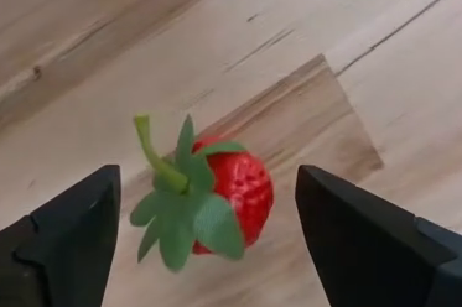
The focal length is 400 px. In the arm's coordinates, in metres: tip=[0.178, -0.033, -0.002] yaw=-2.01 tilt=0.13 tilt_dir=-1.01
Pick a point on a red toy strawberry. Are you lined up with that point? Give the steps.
Red toy strawberry: at (203, 211)
Spot straight below the gripper: (216, 186)
Error right in the picture ≈ -0.005 m
Error up in the picture ≈ -0.002 m
Picture right, in the arm's axes = (cos(yaw), sin(yaw)) = (cos(-2.01), sin(-2.01)) = (-0.425, -0.905)
Picture up, in the arm's axes = (-sin(yaw), cos(yaw)) = (0.905, -0.425)
Move = error right × picture right + error up × picture up = -0.005 × (-0.425, -0.905) + (-0.002) × (0.905, -0.425) = (0.000, 0.005) m
Goal = tip + move = (0.178, -0.033) + (0.000, 0.005) = (0.178, -0.028) m
Distance to move = √(0.000² + 0.005²) = 0.005 m
Lined up (within 0.02 m)? 0.005 < 0.02, so yes
